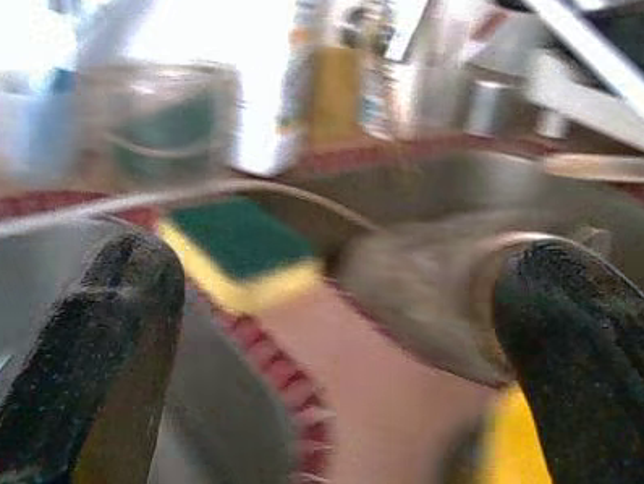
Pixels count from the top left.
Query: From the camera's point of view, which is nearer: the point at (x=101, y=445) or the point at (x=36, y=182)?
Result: the point at (x=101, y=445)
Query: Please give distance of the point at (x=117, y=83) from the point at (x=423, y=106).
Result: ~367 millimeters
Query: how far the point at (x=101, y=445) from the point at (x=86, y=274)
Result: ~28 millimeters
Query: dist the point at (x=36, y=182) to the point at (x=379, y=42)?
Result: ~352 millimeters
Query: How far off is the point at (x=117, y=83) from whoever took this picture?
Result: ~458 millimeters
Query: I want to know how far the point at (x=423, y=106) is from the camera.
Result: ~717 millimeters
